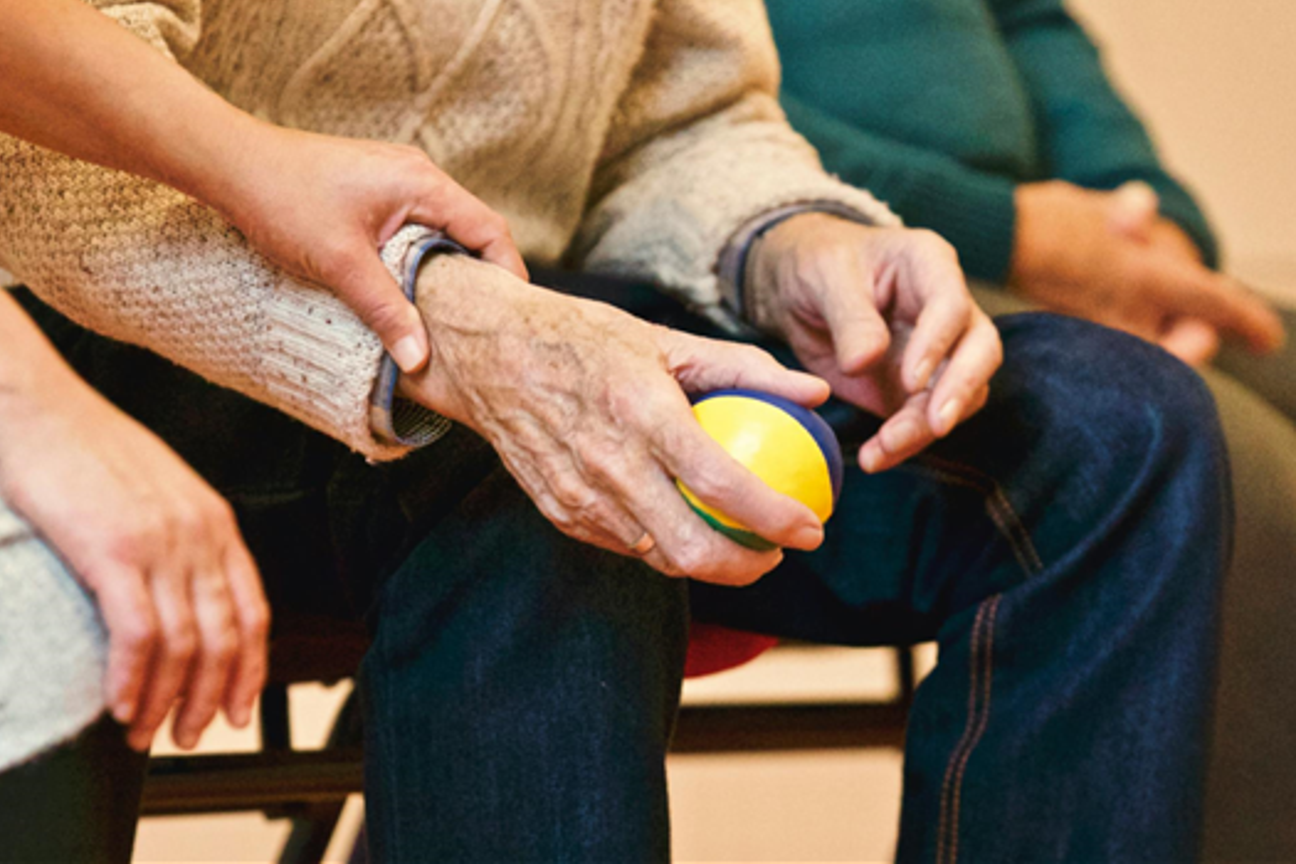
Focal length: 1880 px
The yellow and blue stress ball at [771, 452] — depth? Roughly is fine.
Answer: It's about 72 centimeters away.
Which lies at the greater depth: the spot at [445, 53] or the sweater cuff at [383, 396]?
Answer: That's the spot at [445, 53].
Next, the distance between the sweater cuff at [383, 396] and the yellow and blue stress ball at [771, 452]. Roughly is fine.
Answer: I'd say 16 centimeters.
